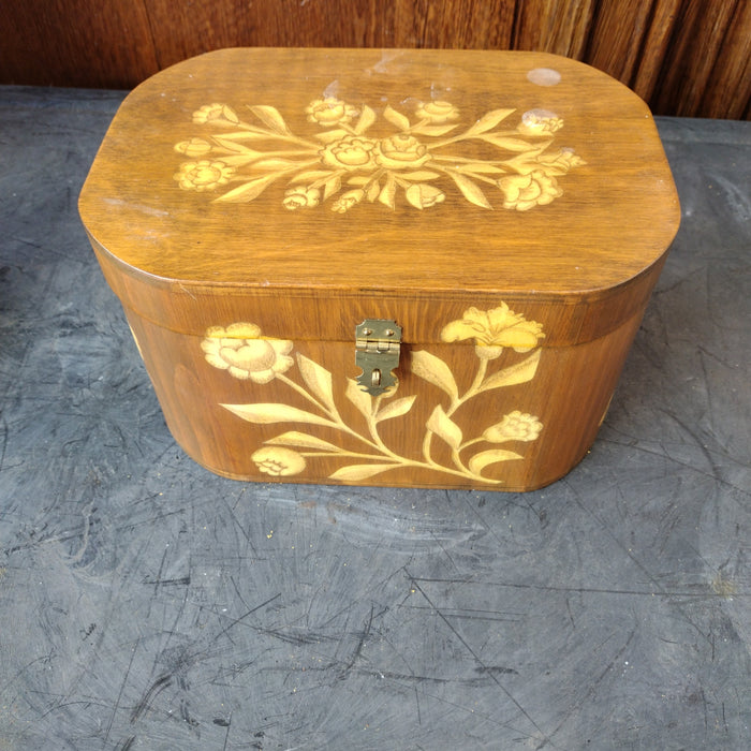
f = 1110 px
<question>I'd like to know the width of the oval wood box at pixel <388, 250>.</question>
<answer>29.1cm.</answer>
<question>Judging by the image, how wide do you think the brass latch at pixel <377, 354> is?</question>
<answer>2.1cm.</answer>
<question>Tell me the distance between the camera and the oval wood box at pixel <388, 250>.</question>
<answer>53.6cm.</answer>
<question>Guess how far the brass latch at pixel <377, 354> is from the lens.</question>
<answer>53.9cm.</answer>
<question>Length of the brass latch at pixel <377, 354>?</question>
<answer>3.7cm.</answer>
